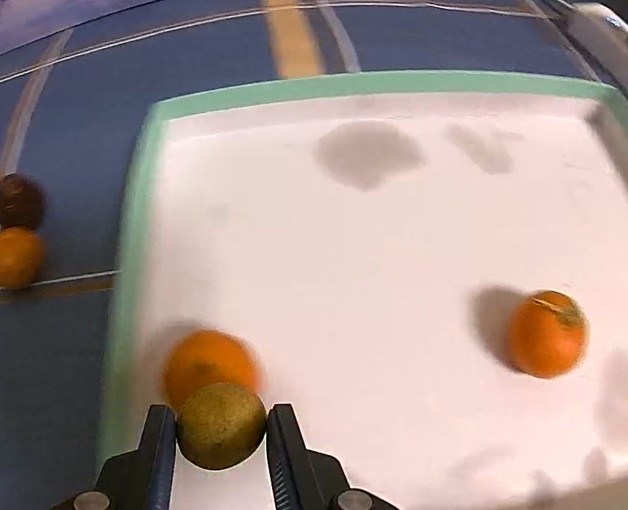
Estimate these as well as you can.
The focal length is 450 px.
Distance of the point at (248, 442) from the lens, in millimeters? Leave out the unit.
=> 107
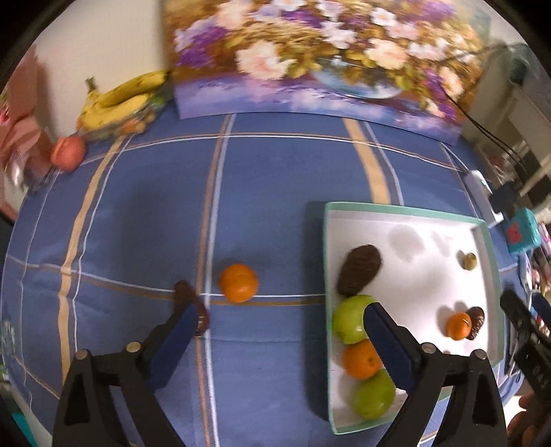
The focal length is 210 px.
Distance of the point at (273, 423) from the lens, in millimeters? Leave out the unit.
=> 150
